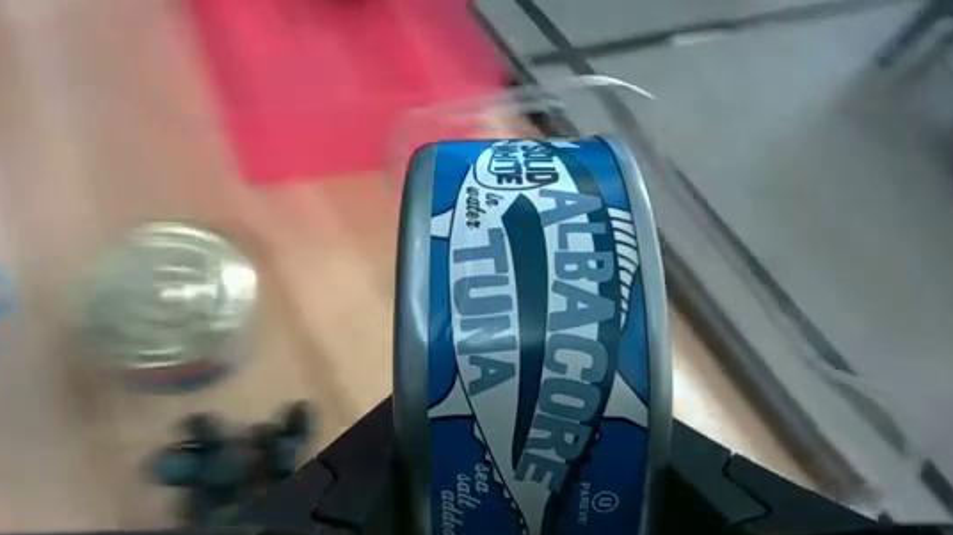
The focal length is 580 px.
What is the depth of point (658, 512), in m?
0.074
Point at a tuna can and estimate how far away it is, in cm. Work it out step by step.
Pixel: (534, 347)
Endpoints: (393, 374), (669, 374)
Size in the image = 669 − 393 = 276 px
Real size ≈ 3.5 cm
Depth = focal length × real size / size in the image = 580 × 3.5 / 276 = 7.4 cm
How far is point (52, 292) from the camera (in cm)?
31.0
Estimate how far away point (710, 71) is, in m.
2.187
